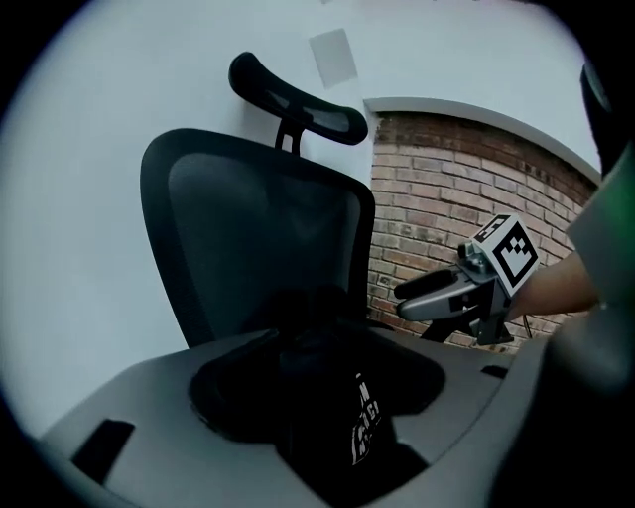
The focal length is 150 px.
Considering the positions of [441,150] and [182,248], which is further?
[441,150]

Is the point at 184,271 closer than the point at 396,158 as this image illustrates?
Yes

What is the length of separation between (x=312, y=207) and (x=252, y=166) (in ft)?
0.540

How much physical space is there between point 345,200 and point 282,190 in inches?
7.68

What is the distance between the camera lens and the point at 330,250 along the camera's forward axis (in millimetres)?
411

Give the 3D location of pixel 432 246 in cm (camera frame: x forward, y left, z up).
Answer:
(53.2, -47.0, 3.7)

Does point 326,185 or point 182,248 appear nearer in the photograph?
point 182,248

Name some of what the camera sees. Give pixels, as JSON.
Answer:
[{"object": "bag", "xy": [337, 417]}]

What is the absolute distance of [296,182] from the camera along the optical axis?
1.062ft

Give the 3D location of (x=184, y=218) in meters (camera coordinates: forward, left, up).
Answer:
(0.185, 0.209, 0.058)

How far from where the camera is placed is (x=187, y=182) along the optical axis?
17.7 centimetres

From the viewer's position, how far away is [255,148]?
0.785ft

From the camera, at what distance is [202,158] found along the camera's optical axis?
18.5 cm

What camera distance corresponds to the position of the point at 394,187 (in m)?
0.574

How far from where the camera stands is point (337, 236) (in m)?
0.421

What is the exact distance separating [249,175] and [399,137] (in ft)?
2.205

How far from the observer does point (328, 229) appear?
1.310ft

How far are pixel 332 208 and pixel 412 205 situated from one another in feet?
1.289
